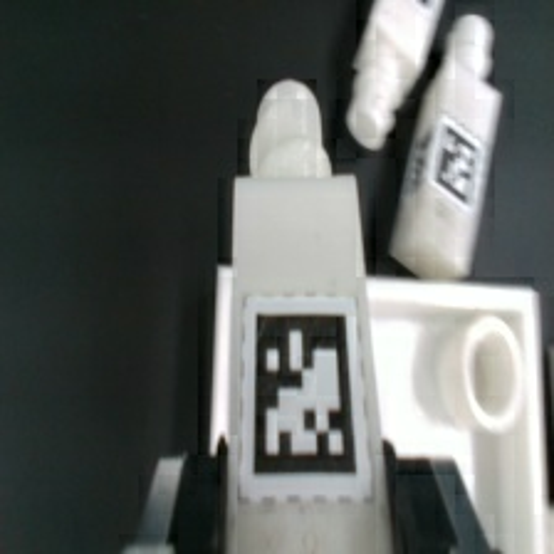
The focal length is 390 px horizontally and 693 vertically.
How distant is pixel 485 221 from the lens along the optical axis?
9.31 inches

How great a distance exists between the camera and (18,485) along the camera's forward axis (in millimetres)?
190

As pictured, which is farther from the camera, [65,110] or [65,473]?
[65,110]

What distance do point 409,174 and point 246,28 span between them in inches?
4.27

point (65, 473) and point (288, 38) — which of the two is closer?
point (65, 473)

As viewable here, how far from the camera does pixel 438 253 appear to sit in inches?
8.03

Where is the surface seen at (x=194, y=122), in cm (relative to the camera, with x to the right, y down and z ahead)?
(-4.9, -4.8, 22.3)

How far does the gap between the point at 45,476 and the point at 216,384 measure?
86mm

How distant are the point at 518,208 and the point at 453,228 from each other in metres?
0.066

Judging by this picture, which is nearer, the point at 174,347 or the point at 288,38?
the point at 174,347

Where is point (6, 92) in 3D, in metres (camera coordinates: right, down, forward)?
(-0.149, -0.055, 0.212)

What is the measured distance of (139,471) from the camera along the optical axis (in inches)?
7.77

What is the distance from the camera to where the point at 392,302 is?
0.211m

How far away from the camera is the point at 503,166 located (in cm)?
24.3

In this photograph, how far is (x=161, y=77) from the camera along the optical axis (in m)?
0.224

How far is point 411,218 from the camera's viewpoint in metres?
0.214

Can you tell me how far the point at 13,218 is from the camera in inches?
8.04

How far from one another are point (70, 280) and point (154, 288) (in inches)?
1.66

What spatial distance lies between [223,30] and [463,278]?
16.3 cm

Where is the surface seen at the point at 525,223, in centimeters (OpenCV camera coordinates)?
(15.0, -1.7, 24.0)

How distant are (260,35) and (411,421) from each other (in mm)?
153
